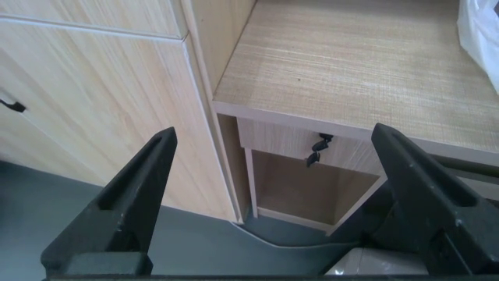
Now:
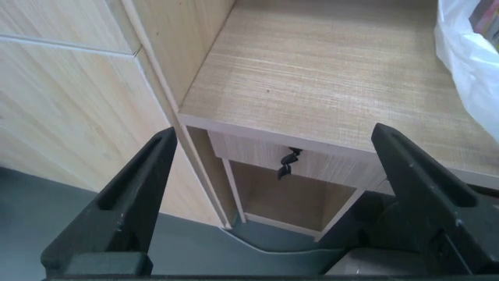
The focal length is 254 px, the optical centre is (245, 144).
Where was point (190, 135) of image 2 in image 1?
[219, 123]
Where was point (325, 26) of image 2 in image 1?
[349, 19]
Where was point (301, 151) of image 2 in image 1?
[332, 137]
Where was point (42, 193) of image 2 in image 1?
[52, 190]
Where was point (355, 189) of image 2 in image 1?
[378, 177]
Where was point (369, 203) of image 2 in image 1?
[380, 198]
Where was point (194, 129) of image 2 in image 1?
[224, 117]
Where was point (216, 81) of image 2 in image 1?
[247, 70]
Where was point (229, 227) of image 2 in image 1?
[241, 222]
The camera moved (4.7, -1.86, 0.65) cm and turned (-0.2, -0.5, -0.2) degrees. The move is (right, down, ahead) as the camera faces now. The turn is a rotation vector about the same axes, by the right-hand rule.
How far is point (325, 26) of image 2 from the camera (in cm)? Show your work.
In image 1: (349, 19)
Lens distortion: small
Without the rotation = (349, 19) rotated by (0.2, 0.5, 0.2) degrees = (352, 18)
Shift in x = 352 - 325 = 27 px
Pixels from centre = 352 - 245 = 107 px
Depth = (focal length × move right - pixels from centre × move ahead) / shift = (254 × 4.7 - 107 × 0.65) / 27 = (1193.8 - 69.55) / 27 = 1124.25 / 27 = 41.6 cm
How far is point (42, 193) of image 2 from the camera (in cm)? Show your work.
In image 1: (52, 190)
Lens distortion: small
Without the rotation = (52, 190) rotated by (0.2, 0.5, 0.2) degrees = (55, 188)
Shift in x = 55 - 42 = 13 px
Pixels from centre = 55 - 245 = -190 px
Depth = (focal length × move right - pixels from centre × move ahead) / shift = (254 × 4.7 - (-190) × 0.65) / 13 = (1193.8 - (-123.5)) / 13 = 1317.3 / 13 = 101.3 cm
